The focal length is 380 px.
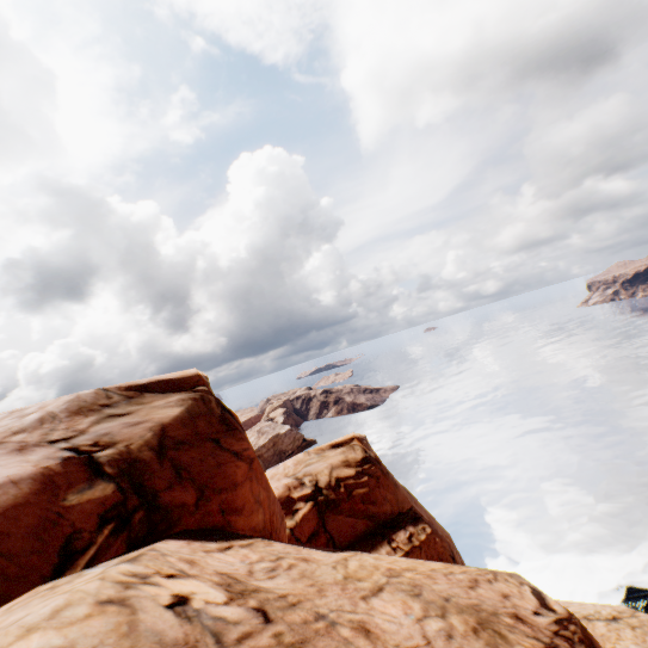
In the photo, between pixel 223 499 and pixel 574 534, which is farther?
pixel 574 534

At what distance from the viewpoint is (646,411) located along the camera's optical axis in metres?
61.6

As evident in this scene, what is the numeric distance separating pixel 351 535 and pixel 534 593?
16720mm

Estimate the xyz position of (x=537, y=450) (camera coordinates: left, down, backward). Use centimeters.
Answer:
(-3377, 2040, -5990)

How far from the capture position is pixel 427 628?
17.7 feet

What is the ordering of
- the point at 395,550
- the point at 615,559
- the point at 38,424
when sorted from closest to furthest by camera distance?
the point at 38,424, the point at 395,550, the point at 615,559

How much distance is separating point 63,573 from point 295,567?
11.9 feet

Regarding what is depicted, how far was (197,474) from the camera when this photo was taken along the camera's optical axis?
8913mm

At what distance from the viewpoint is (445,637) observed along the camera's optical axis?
526cm

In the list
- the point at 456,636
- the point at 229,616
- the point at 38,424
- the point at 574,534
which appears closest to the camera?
the point at 229,616

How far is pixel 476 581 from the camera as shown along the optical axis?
7.46 metres

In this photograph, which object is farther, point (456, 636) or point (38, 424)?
point (38, 424)

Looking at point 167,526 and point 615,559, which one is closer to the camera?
point 167,526

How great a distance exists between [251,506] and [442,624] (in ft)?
18.2

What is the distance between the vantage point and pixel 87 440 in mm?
8511

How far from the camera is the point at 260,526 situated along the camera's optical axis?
32.2ft

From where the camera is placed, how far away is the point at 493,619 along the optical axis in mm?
6058

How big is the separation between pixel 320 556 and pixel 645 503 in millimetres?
50260

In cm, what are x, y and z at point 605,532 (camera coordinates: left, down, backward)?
(-2857, 2144, -3806)

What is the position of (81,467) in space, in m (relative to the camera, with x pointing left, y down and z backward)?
(4.77, 2.86, -7.32)

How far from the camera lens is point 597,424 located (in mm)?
62404

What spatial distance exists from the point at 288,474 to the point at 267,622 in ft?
74.4

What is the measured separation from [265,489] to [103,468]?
15.1 feet
